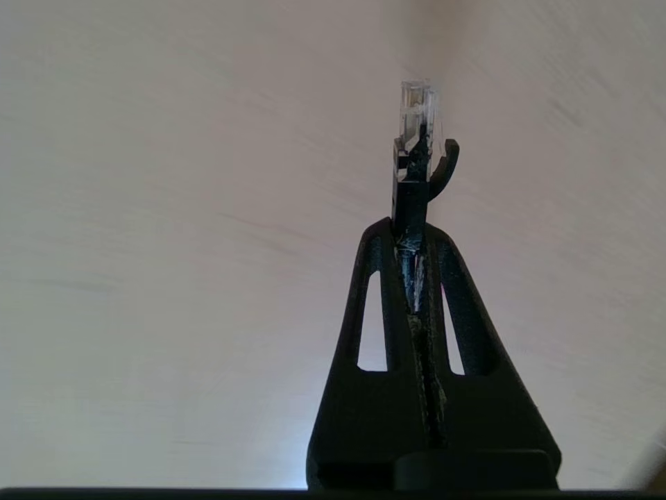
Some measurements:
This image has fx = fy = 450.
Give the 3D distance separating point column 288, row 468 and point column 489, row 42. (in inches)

approx. 7.9 inches

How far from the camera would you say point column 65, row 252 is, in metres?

approx. 0.185 metres

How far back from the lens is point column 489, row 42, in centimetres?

approx. 12.7 centimetres

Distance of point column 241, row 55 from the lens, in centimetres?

approx. 14.1 centimetres

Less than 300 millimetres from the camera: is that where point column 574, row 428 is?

yes

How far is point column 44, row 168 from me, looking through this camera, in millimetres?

approx. 170 millimetres

